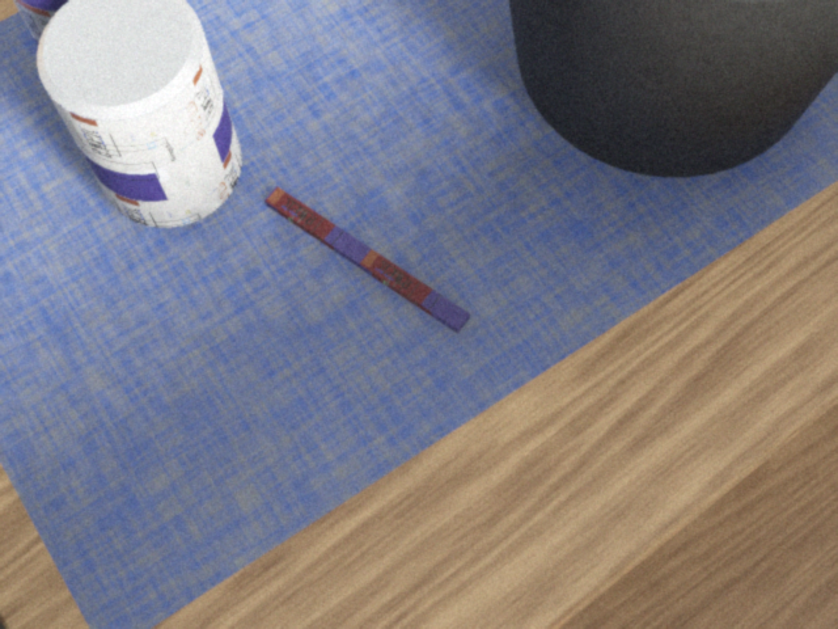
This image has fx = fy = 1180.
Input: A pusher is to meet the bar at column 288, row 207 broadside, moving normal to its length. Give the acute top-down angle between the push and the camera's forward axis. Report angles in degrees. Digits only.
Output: 37
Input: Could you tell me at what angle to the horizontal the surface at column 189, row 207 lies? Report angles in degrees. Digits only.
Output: 90
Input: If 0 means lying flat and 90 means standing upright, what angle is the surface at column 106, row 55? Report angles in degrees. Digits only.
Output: 0
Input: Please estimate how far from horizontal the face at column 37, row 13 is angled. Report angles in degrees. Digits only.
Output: 90
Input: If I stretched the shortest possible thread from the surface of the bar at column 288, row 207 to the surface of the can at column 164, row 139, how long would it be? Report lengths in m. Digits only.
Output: 0.018
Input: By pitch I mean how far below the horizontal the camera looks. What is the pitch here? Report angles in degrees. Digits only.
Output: 67
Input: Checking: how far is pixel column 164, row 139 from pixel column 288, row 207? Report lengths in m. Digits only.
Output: 0.090
